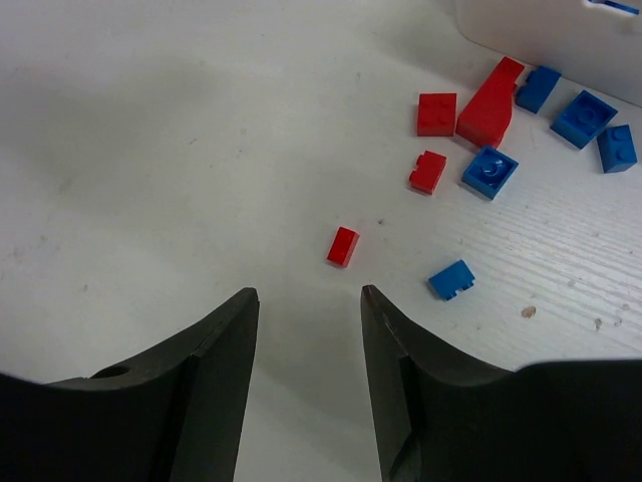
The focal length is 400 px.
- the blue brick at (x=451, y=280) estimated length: 0.7 inches
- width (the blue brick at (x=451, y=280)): 0.4 inches
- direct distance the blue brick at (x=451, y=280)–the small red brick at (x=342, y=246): 1.9 inches
